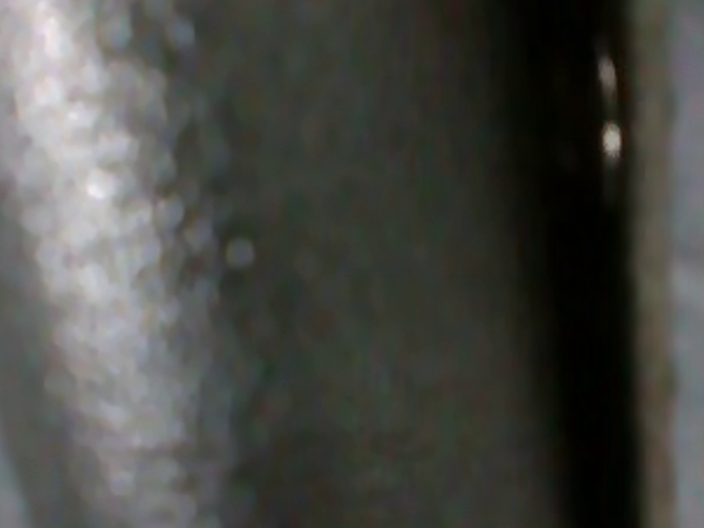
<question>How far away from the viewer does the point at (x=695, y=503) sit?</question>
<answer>approx. 27.8cm</answer>
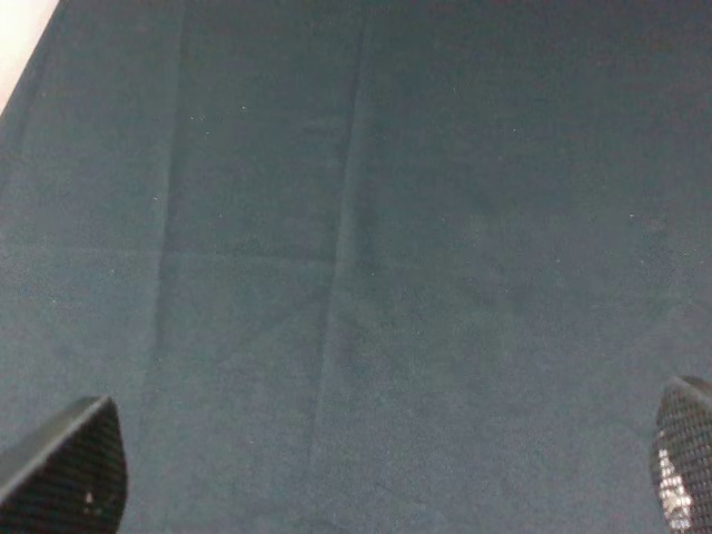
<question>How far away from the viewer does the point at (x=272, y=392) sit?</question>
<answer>approx. 36.7cm</answer>
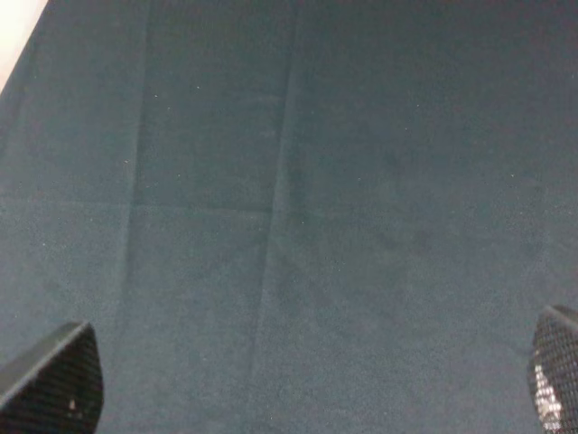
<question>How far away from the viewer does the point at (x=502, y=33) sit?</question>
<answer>approx. 52.2cm</answer>
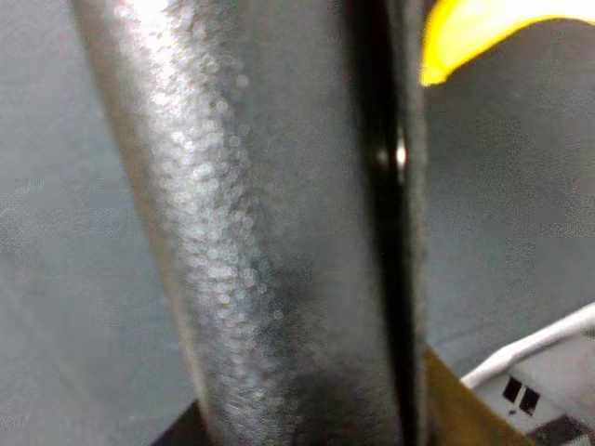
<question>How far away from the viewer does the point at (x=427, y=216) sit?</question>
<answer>approx. 31.8cm</answer>
